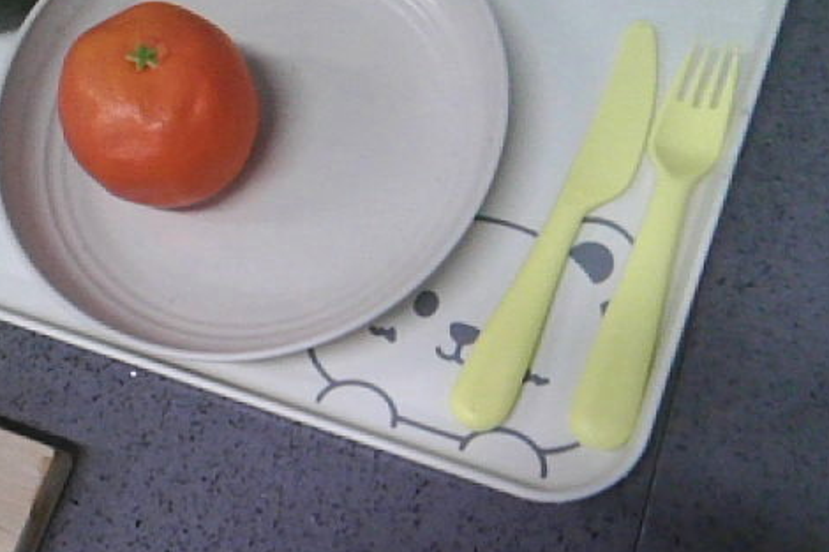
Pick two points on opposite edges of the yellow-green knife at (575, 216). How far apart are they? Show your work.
True size ≈ 16.3 cm
Opposite edges: (472, 429), (655, 51)
Apparent size = √((655 - 472)² + (429 - 51)²) = 420 px
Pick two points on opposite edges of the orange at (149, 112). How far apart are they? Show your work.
True size ≈ 6.8 cm
Opposite edges: (73, 151), (245, 65)
Apparent size = √((245 - 73)² + (151 - 65)²) = 192 px
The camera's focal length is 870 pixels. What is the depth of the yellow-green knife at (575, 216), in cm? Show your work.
Depth = focal length × true size / apparent size = 870 × 16.3 / 420 = 33.8 cm
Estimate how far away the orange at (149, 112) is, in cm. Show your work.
Depth = focal length × true size / apparent size = 870 × 6.8 / 192 = 30.8 cm
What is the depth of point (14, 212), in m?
0.332
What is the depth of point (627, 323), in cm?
30.7
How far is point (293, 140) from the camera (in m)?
0.350
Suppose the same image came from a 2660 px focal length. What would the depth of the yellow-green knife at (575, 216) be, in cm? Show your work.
Depth = focal length × true size / apparent size = 2660 × 16.3 / 420 = 103.2 cm
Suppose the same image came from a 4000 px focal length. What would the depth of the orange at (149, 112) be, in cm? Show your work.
Depth = focal length × true size / apparent size = 4000 × 6.8 / 192 = 141.7 cm
